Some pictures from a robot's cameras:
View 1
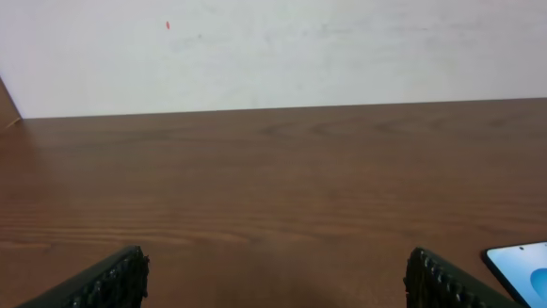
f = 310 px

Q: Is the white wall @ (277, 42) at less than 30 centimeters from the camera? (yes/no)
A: no
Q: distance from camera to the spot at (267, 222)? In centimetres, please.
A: 34.2 centimeters
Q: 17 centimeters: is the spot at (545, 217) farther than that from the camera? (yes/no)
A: yes
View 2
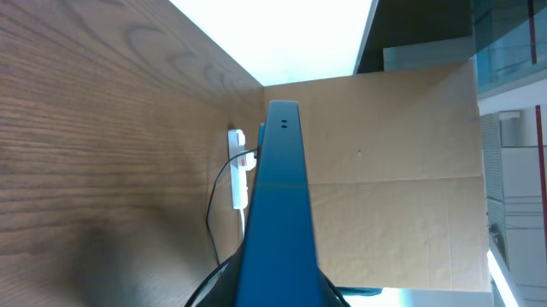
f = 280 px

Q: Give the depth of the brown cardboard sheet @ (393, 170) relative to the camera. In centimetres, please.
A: 103.7 centimeters
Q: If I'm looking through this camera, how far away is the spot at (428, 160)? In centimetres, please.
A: 100.8 centimeters
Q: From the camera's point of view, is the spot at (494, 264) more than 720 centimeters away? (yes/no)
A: no
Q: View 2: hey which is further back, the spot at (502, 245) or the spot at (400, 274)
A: the spot at (502, 245)
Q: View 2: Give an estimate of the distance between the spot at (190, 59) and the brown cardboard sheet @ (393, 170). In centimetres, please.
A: 82.0 centimeters
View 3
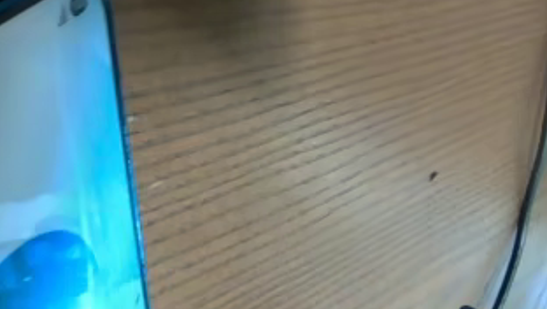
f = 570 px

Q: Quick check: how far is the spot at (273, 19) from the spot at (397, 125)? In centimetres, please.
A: 7.1 centimeters
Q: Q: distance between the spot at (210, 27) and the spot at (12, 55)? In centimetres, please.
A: 4.3 centimeters
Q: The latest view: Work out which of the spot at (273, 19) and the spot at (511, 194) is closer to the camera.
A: the spot at (273, 19)
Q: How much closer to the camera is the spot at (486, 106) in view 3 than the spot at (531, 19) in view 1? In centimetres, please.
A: 30.4 centimeters
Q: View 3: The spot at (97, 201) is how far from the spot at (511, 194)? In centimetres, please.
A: 24.1 centimeters
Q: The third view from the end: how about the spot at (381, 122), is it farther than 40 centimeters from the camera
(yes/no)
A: yes
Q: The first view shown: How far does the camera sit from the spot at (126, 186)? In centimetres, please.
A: 41.6 centimeters
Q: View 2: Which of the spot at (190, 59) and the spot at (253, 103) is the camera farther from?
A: the spot at (253, 103)
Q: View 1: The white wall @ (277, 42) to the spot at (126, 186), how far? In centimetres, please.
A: 34.8 centimeters
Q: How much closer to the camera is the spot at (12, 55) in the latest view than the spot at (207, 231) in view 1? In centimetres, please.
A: 26.2 centimeters
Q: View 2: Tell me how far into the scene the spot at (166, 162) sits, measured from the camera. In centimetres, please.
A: 44.6 centimeters
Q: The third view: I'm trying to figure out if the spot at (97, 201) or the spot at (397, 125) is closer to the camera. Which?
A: the spot at (97, 201)
